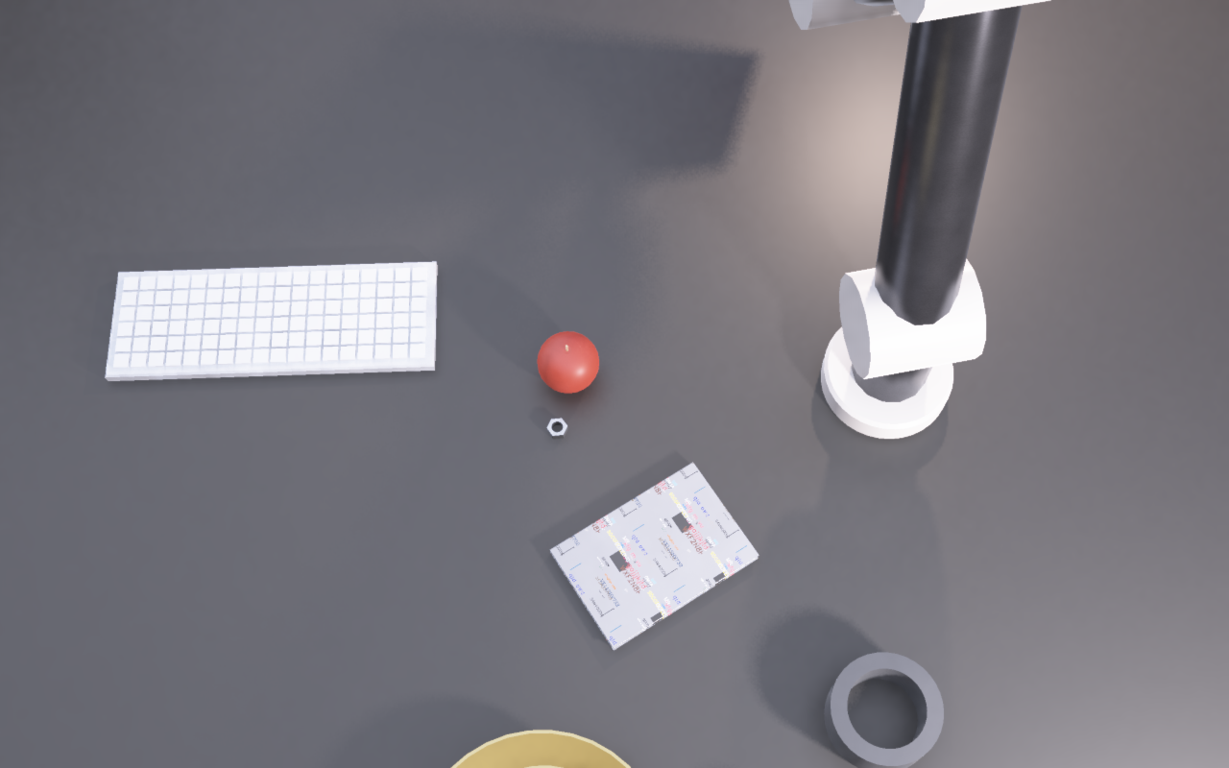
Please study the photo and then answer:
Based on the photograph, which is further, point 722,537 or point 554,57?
point 554,57

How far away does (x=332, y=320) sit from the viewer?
1.530 m

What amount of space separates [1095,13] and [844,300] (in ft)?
2.007

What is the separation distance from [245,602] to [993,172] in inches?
38.00

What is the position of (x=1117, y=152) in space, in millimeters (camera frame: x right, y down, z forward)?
(589, -272, 1627)

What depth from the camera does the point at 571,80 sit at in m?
1.677

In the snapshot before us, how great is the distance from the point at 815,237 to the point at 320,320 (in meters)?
0.565

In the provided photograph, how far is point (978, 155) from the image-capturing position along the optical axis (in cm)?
115.0

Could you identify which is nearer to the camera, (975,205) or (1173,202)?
(975,205)

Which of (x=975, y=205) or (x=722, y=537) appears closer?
(x=975, y=205)

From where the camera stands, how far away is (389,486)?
1.469 m

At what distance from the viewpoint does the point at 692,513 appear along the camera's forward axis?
1.441 metres

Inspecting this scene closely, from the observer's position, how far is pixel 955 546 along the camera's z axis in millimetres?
1435

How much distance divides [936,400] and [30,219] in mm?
1047

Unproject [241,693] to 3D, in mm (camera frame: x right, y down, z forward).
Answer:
(-372, 308, 1382)

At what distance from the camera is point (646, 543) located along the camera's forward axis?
1.428 meters

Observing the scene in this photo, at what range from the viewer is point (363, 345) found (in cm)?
152.1
